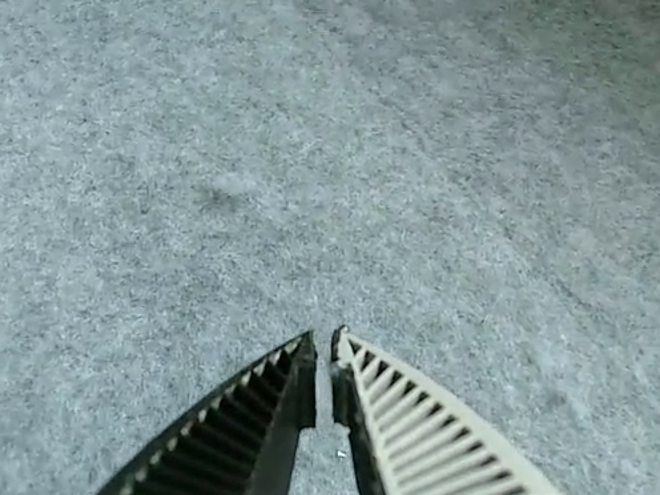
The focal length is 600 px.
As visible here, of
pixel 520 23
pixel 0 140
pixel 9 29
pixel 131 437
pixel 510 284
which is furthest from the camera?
pixel 520 23

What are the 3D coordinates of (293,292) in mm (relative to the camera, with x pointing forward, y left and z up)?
(252, 15, -19)

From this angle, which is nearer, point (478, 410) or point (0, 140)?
point (478, 410)

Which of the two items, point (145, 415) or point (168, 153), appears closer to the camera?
point (145, 415)

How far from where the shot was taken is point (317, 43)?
0.331m

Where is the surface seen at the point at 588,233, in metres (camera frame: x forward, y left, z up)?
(0.278, -0.121, 0.007)

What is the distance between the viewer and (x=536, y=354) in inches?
9.63

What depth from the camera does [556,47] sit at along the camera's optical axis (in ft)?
1.128

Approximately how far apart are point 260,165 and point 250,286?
0.211ft

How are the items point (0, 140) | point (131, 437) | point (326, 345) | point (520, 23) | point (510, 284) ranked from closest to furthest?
point (131, 437) → point (326, 345) → point (510, 284) → point (0, 140) → point (520, 23)

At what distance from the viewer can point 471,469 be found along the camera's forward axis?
0.090 m

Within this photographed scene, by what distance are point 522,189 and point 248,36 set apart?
6.59 inches

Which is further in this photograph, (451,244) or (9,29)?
(9,29)

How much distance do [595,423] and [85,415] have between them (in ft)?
0.633

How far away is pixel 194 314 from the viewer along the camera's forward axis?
0.801ft

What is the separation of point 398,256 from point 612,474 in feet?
0.391

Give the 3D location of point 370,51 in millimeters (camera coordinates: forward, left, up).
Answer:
(331, -22, 108)

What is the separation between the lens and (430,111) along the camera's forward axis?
0.312 meters

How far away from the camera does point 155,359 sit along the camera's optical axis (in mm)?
234

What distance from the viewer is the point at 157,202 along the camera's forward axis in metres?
0.271

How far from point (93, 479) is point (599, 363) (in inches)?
7.83

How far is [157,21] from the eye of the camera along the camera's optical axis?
0.331 meters

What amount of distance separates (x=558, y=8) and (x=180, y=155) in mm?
243
